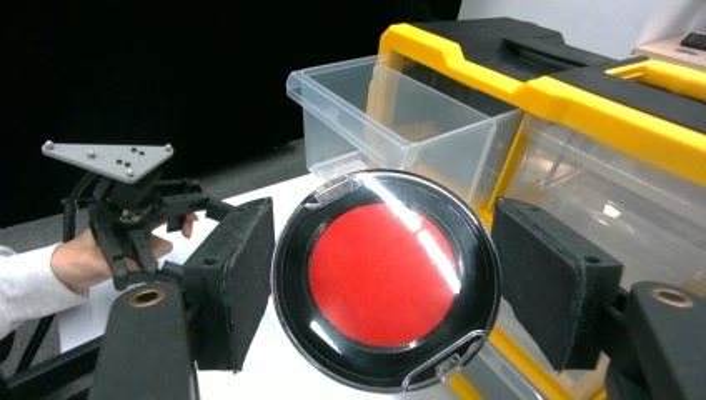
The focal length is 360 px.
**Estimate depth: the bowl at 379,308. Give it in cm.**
bowl not found

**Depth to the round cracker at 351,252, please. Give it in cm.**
not in frame

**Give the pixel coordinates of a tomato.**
not in frame

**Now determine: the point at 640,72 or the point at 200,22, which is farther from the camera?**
the point at 200,22

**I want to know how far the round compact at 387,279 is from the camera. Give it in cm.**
around 8.1 centimeters

